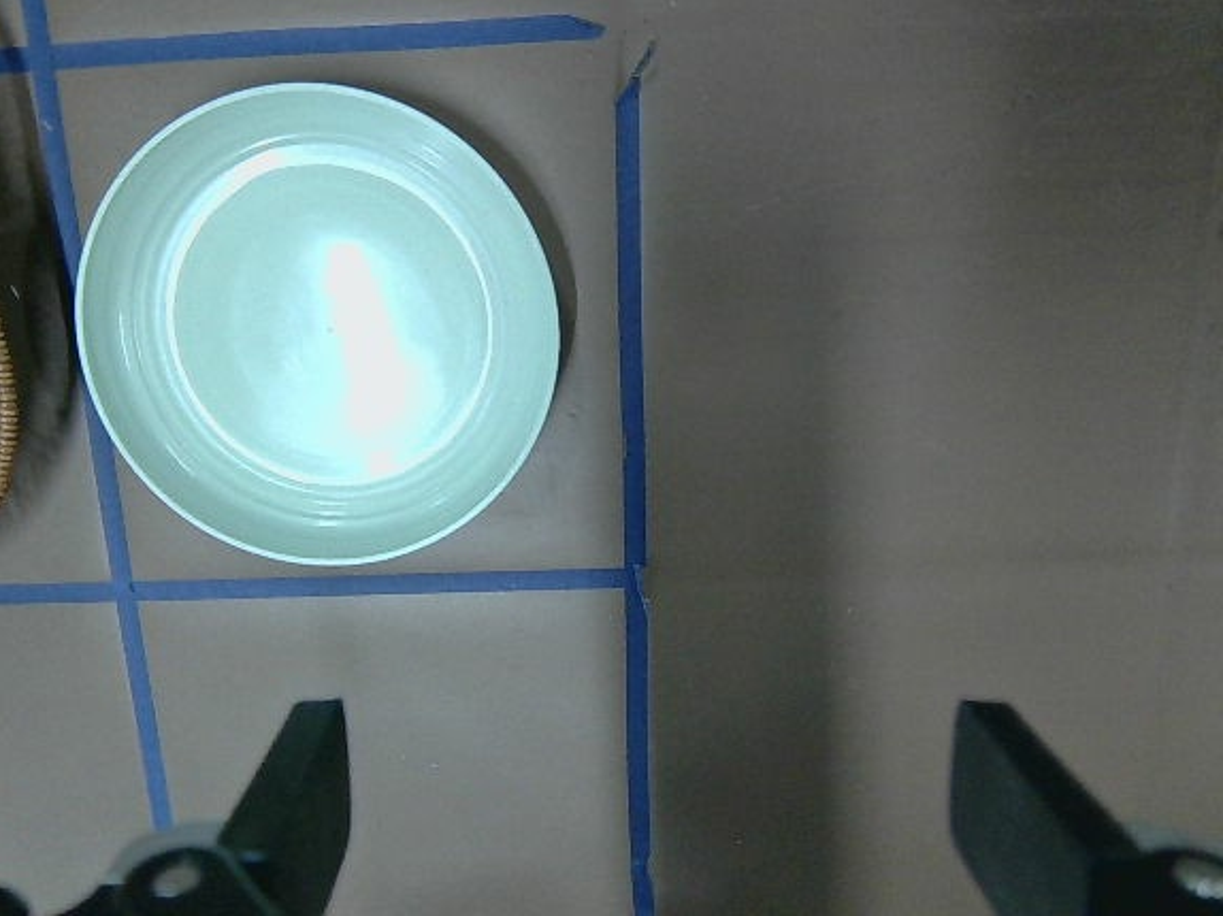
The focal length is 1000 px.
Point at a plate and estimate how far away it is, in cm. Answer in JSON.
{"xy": [320, 329], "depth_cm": 42.2}
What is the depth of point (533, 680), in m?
0.47
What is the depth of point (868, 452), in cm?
43.5
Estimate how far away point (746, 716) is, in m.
0.47
